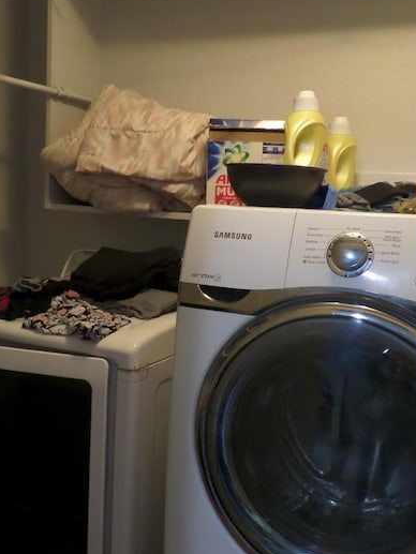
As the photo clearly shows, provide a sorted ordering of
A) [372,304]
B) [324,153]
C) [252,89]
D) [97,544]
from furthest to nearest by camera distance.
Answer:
[252,89] > [324,153] > [97,544] > [372,304]

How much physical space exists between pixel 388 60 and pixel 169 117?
648mm

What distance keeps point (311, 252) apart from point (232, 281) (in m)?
0.15

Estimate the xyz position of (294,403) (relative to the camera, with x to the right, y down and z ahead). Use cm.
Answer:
(16, 24, 119)

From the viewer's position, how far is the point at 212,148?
1.72 metres

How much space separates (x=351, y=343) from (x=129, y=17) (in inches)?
59.3

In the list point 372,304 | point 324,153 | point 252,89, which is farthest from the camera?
point 252,89

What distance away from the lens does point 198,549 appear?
1.19 m

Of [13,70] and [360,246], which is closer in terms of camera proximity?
[360,246]

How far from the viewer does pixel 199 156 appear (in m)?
1.75

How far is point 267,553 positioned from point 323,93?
1.31 metres

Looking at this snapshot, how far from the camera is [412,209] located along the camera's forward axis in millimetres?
1416

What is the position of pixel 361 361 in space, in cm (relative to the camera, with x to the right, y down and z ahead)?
(27, 15, 110)

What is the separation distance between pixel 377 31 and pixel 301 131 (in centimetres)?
47

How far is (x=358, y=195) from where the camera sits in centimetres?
150

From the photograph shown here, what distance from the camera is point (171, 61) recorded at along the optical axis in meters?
2.07

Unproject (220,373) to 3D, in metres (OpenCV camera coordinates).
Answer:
(0.02, 0.17, 1.14)

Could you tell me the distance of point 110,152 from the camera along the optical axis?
177 cm

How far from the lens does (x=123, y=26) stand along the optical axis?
2120mm

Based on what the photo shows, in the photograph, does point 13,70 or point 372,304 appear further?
point 13,70

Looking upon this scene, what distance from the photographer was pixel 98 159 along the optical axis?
69.2 inches

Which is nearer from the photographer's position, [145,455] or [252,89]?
[145,455]

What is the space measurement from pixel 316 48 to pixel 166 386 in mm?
1110
